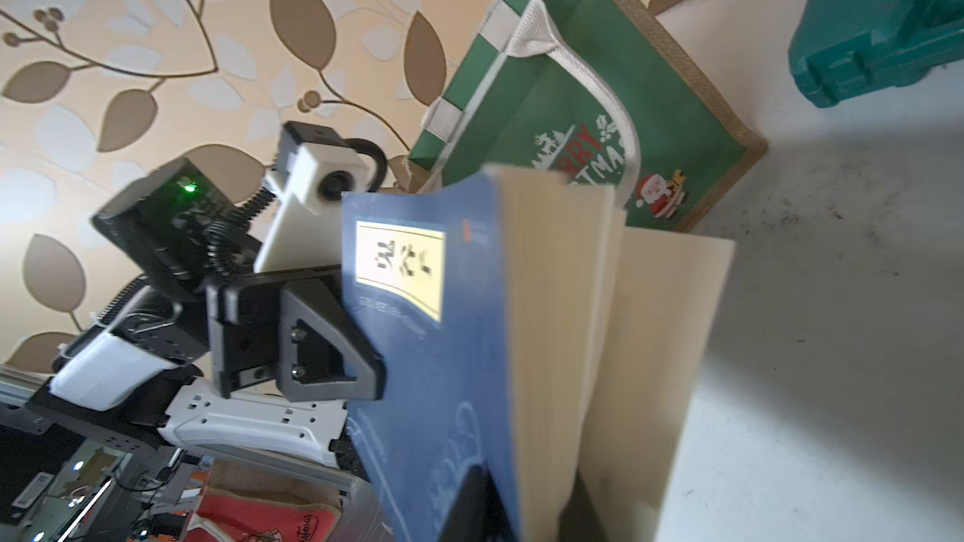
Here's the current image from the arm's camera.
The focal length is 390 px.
- To line the hand up with the canvas bag at pixel (539, 88), how far left or right, and how far up or down (centimetres)? Count right and down as positive.
= [1.8, -7.0]
- How far away along the pointing direction is the canvas bag at pixel (539, 88) from the gripper fingertips (centimetres)?
= 26.2
